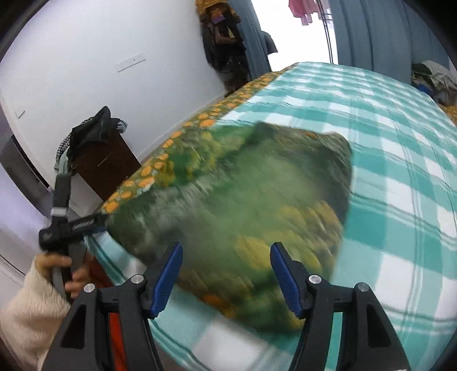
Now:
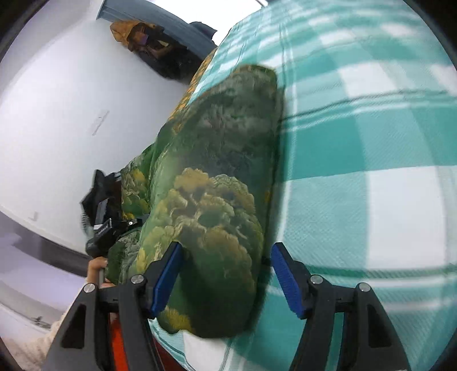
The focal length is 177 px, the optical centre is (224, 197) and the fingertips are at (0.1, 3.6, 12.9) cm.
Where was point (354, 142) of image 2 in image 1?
[381, 231]
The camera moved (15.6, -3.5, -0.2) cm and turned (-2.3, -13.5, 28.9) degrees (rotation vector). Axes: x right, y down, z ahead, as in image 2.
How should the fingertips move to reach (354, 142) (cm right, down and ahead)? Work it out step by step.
Match in image 1: (381, 231)
Lens distortion: too large to triangulate
Estimated depth ≈ 13.2 cm
Right of the camera ≈ 12.8 cm
Down from the camera ≈ -5.4 cm
Offset = (right, down, depth) - fingertips = (12.8, -5.4, 13.2) - (0.1, 3.6, 12.9) = (12.7, -9.0, 0.3) cm
Would the fingertips close on that exact spot? no
